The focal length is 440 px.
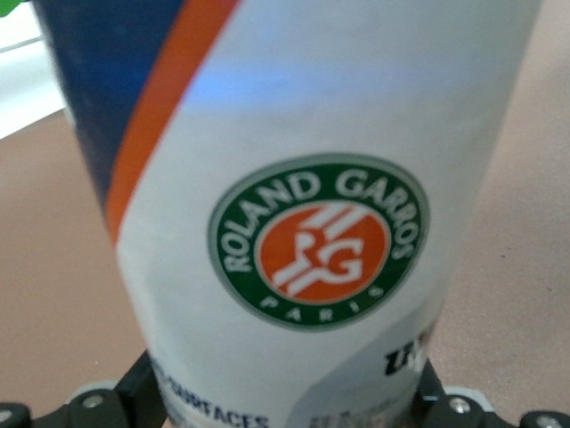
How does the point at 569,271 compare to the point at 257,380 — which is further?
the point at 569,271

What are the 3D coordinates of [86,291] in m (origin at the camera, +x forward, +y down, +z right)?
(0.250, 0.042, -0.108)

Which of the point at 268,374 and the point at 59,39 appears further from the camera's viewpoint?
the point at 268,374

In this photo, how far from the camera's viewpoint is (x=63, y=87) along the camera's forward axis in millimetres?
62

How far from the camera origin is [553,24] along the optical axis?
46.6 centimetres

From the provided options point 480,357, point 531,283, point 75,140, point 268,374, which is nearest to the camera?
point 268,374

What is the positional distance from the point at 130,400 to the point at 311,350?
6.9 cm

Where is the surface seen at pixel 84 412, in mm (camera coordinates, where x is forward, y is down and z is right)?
(110, 48, -48)

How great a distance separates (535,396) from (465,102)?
0.551 feet

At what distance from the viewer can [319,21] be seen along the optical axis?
0.048 m

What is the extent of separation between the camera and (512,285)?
218mm

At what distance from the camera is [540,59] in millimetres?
404

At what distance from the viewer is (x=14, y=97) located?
18.14 inches

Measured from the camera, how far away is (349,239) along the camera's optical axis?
66 millimetres

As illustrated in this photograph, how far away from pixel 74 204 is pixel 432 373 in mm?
265

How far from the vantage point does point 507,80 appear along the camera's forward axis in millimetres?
71

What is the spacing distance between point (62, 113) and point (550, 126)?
418 millimetres

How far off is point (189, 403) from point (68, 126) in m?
0.361

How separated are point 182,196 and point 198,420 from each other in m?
0.060

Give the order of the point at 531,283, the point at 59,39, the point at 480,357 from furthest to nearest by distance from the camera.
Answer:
the point at 531,283, the point at 480,357, the point at 59,39

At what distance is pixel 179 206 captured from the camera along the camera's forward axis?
0.206 feet

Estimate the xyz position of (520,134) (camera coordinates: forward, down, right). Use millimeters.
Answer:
(316, -60, 176)

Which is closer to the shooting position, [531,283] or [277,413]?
[277,413]
